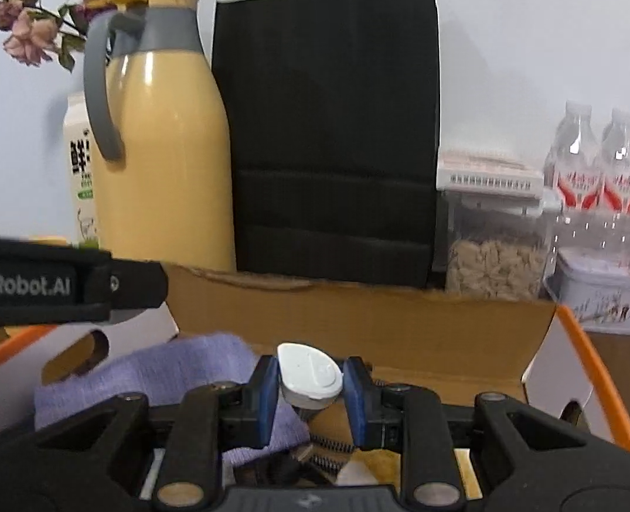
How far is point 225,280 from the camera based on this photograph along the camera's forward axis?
0.335m

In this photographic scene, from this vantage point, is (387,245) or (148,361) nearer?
(148,361)

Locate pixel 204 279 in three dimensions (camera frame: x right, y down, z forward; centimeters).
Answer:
(-8.8, 1.8, 33.9)

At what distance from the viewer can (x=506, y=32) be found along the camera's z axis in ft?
1.431

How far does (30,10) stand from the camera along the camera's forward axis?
37.7cm

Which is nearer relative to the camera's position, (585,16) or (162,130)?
(162,130)

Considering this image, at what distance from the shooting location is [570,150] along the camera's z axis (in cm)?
42.5

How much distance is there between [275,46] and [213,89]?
10.4 centimetres

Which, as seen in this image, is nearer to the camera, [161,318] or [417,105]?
[161,318]

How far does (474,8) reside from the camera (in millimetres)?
438

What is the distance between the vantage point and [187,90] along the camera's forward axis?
348mm

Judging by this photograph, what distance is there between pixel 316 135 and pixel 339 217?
0.089 m

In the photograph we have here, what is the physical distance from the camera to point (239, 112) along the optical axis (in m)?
0.462

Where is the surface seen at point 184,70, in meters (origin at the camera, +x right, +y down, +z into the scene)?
(-0.114, -0.164, 0.347)

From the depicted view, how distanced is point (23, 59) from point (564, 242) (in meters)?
0.661

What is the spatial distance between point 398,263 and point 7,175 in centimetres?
84.7

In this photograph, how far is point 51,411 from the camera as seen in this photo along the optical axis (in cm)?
19.0

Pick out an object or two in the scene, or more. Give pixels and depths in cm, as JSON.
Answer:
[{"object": "purple cloth", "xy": [192, 368], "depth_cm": 24.5}, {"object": "box", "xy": [368, 321], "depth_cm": 31.3}, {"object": "yellow-white soft toy", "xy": [368, 471], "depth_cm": 15.7}]
